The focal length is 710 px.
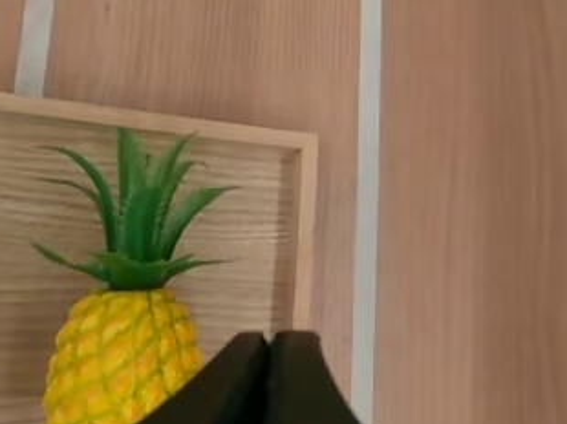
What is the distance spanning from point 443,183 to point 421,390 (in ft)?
0.36

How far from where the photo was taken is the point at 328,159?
1.197ft

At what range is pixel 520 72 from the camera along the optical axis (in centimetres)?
40.0

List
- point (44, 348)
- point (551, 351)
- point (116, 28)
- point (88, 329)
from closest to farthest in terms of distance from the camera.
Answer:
point (88, 329)
point (44, 348)
point (116, 28)
point (551, 351)

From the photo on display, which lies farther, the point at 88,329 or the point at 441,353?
the point at 441,353

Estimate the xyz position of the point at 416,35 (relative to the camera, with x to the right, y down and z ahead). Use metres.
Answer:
(0.074, -0.099, 0.385)

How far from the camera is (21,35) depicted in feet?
1.09

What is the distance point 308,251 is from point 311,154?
0.05 meters

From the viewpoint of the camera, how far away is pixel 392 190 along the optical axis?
372 mm

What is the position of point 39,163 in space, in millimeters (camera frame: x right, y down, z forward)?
(-106, -22, 321)

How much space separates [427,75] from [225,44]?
0.11 metres

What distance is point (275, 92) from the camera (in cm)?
36.1

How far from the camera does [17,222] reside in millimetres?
317

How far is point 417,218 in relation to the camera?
0.37m

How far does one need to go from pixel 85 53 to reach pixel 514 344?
26.7 cm

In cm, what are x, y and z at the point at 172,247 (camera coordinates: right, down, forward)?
(-4.3, 1.4, 28.9)

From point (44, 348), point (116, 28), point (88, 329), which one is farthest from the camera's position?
point (116, 28)

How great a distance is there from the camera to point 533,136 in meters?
0.40

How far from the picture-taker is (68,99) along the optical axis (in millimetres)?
335

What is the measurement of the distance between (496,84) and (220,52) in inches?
6.26

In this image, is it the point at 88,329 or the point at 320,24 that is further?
the point at 320,24

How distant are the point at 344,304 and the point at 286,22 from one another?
0.486ft

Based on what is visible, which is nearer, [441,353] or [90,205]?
[90,205]
